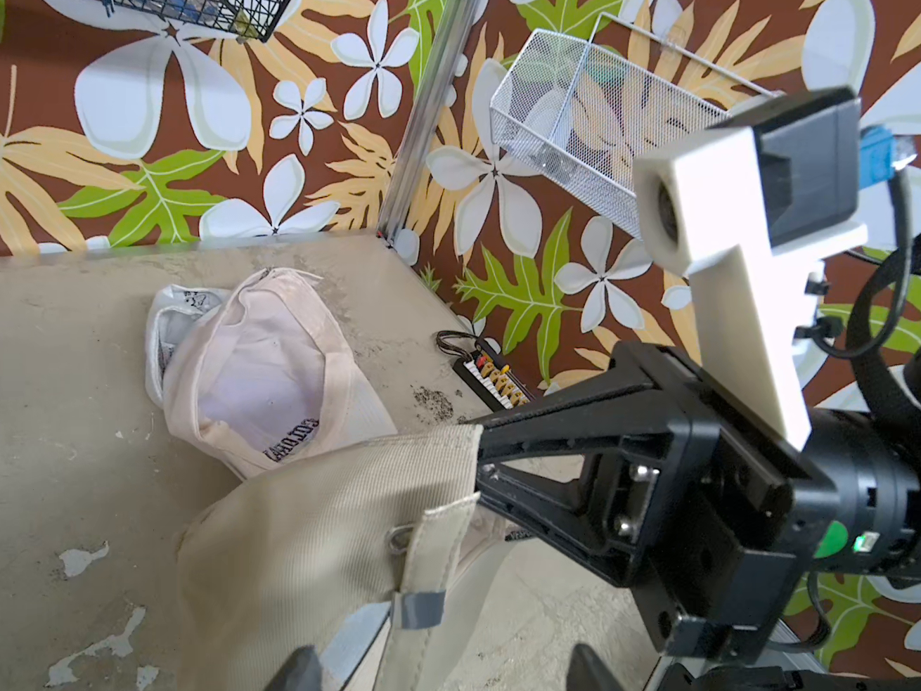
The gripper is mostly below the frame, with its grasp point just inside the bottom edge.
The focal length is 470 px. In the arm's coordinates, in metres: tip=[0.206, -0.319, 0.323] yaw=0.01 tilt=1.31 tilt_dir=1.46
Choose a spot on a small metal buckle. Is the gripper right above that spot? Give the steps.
Small metal buckle: at (398, 535)
Going straight down, the gripper lands: below the image
Gap right in the image ≈ -0.001 m
Gap up in the image ≈ 0.051 m
Image right, in the arm's axes = (cos(yaw), sin(yaw)) = (cos(0.01), sin(0.01)) = (1.000, 0.010)
Image up, in the arm's axes = (-sin(yaw), cos(yaw)) = (-0.010, 1.000)
Move = gap right × image right + gap up × image up = -0.001 × (1.000, 0.010) + 0.051 × (-0.010, 1.000) = (-0.002, 0.051) m
New position = tip + move = (0.206, -0.319) + (-0.002, 0.051) = (0.204, -0.268) m
Length of the move = √((-0.002)² + 0.051²) = 0.051 m
Lined up (within 0.02 m)? 0.051 ≥ 0.02, so no
